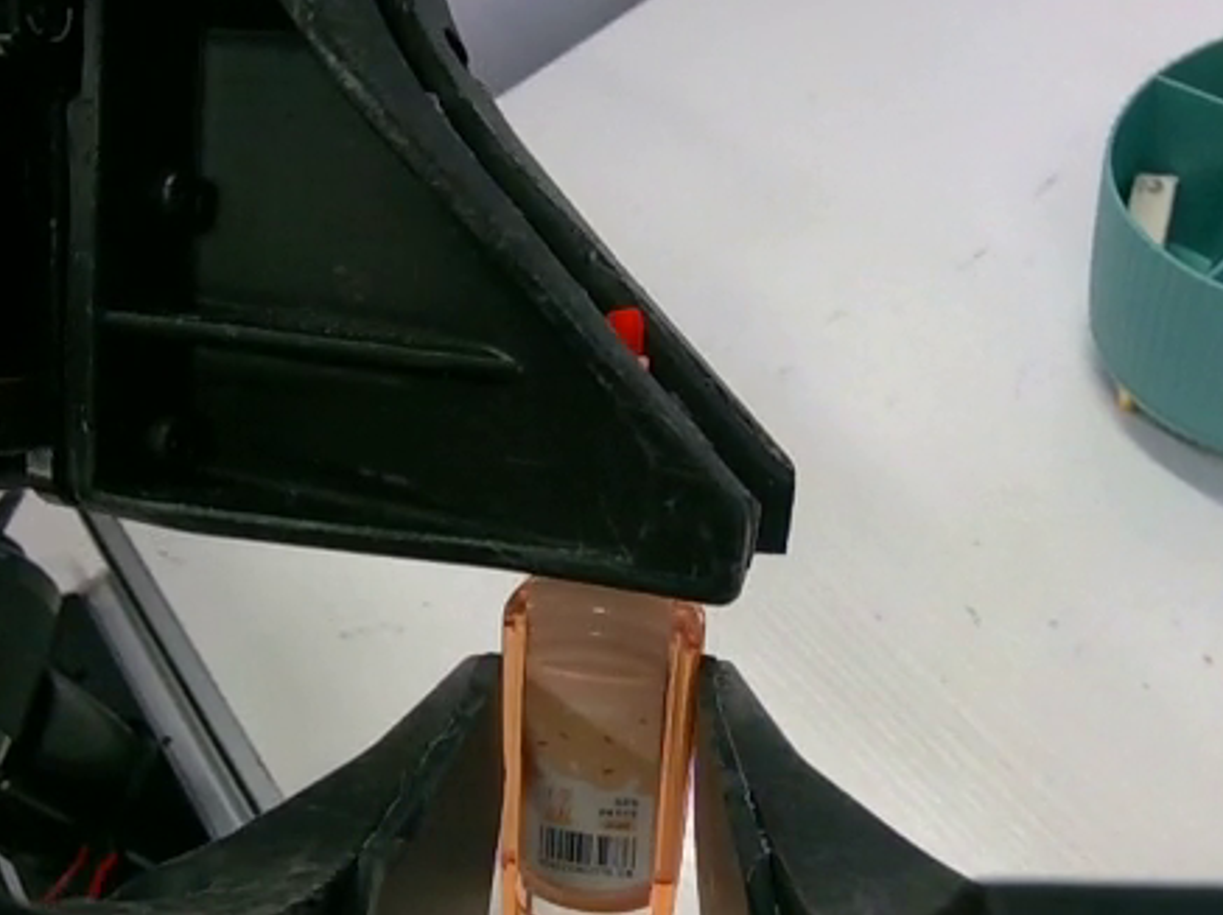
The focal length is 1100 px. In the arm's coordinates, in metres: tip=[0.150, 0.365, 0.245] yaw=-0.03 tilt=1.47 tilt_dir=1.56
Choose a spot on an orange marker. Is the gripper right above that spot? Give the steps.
Orange marker: at (594, 852)
Where the gripper would land: (597, 689)
Offset right in the picture ≈ -0.001 m
Offset up in the picture ≈ -0.020 m
Picture right, in the arm's axes = (cos(yaw), sin(yaw)) = (cos(-0.03), sin(-0.03)) = (1.000, -0.030)
Picture up, in the arm's axes = (-sin(yaw), cos(yaw)) = (0.030, 1.000)
Move = offset right * picture right + offset up * picture up = -0.001 * (1.000, -0.030) + (-0.020) * (0.030, 1.000) = (-0.002, -0.020) m
Target = tip + move = (0.150, 0.365) + (-0.002, -0.020) = (0.148, 0.345) m
Distance to move = sqrt((-0.002)^2 + (-0.020)^2) = 0.02010 m
Lined up (within 0.02 m)? 0.02010 >= 0.02, so no
